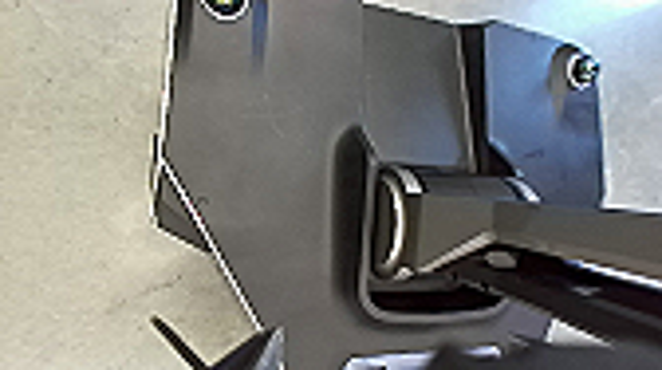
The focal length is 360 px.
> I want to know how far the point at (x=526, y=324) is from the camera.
I'd estimate 49.6 cm.
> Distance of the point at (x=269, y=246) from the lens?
It's 38.8 cm away.
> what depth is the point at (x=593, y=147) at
57.3 cm from the camera.
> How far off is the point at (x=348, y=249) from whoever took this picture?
Somewhere near 40.8 cm.
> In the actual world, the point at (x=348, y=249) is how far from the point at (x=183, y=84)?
Estimated: 25.8 cm.
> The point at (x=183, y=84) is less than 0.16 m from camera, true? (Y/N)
N
